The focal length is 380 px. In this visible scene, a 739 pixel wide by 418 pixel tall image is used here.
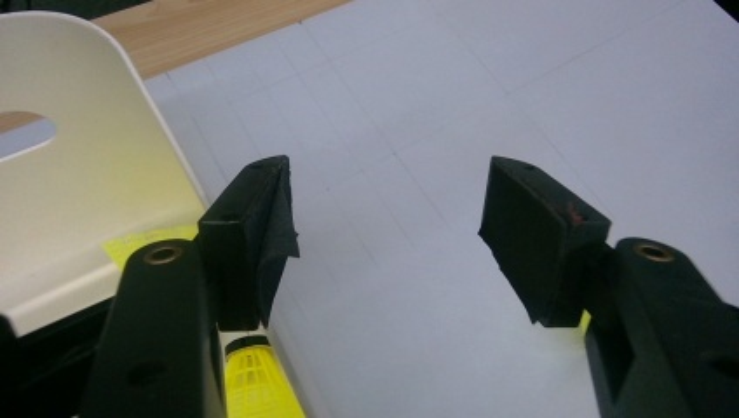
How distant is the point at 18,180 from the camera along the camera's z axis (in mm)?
185

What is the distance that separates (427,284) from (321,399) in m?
0.100

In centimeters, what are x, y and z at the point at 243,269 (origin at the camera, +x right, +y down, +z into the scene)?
(-2.7, 1.3, 8.0)

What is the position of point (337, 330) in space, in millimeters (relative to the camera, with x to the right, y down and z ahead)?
(-21, 78, 245)

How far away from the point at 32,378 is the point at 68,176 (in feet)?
0.581

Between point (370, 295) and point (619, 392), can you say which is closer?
point (619, 392)

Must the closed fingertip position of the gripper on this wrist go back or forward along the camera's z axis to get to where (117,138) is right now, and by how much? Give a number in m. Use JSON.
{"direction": "forward", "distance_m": 0.084}

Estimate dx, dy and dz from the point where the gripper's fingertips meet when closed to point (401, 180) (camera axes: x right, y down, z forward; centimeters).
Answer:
(2.0, -1.8, 18.2)

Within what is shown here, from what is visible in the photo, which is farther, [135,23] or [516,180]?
[135,23]

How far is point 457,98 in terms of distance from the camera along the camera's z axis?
32.2 centimetres

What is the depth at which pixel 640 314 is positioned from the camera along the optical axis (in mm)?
61

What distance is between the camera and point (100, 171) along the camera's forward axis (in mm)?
204

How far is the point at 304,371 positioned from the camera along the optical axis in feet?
0.771

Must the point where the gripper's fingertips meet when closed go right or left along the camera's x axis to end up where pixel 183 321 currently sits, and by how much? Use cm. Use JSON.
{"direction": "left", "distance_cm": 3.4}

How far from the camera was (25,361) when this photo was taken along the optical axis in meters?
0.062

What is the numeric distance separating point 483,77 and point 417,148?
9.9cm

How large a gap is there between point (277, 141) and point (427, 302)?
0.162 meters

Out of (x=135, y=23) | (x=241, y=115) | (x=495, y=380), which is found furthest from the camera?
(x=135, y=23)

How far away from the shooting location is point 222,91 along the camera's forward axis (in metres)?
0.300

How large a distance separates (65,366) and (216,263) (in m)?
0.029

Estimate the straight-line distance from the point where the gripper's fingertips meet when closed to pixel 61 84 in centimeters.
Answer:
15.0

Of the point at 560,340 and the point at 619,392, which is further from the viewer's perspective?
the point at 560,340

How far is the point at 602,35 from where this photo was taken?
369 millimetres

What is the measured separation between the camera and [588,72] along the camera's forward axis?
1.147 feet

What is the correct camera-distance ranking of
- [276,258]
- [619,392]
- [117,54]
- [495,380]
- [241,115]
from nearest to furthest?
[619,392], [276,258], [117,54], [495,380], [241,115]

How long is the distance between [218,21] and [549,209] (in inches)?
13.89

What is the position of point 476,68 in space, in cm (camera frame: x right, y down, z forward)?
(9.5, -12.6, 33.6)
